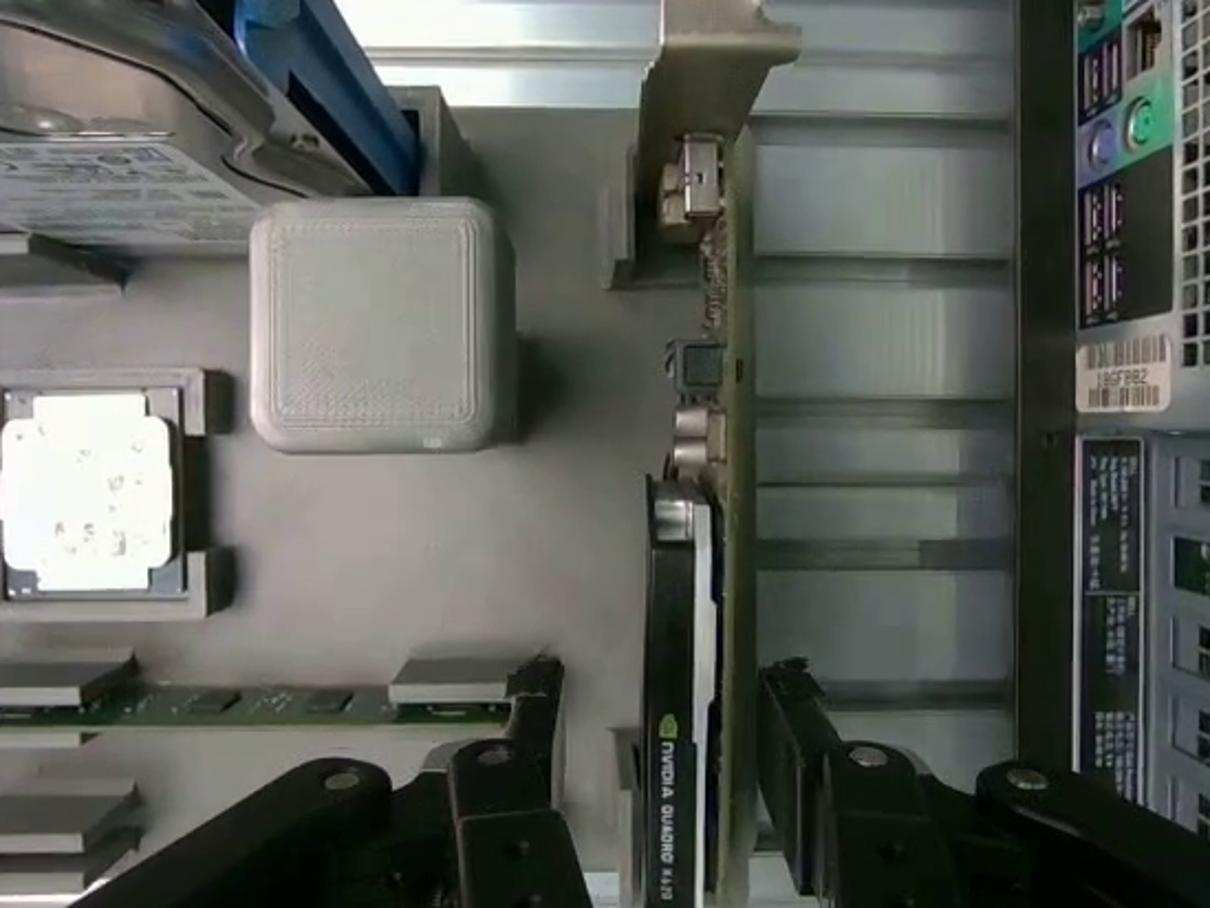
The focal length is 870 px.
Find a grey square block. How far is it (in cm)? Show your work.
Location: (382, 325)
Endpoints: (382, 199), (382, 452)
Size in pixels = 452 − 199 = 253 px
Real size ≈ 2.8 cm
Distance = focal length × real size / size in pixels = 870 × 2.8 / 253 = 9.6 cm
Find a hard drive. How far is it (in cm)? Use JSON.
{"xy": [89, 84], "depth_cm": 11.4}
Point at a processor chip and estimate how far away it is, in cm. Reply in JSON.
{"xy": [89, 490], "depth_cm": 21.8}
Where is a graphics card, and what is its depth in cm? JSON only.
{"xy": [684, 611], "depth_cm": 16.1}
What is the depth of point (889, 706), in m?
0.243
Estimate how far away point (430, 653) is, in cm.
23.6
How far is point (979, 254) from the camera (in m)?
0.242
